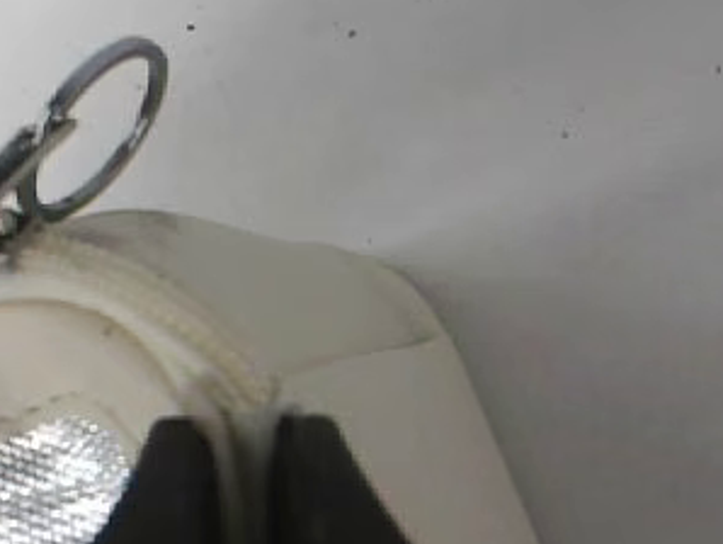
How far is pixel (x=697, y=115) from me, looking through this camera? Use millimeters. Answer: 232 millimeters
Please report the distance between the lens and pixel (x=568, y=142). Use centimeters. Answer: 23.9 centimeters
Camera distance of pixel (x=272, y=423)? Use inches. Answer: 4.5 inches
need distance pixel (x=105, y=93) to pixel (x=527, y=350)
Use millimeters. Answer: 111 millimeters
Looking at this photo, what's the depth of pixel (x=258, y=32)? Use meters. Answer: 0.257 meters
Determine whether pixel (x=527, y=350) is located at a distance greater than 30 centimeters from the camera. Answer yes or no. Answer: no
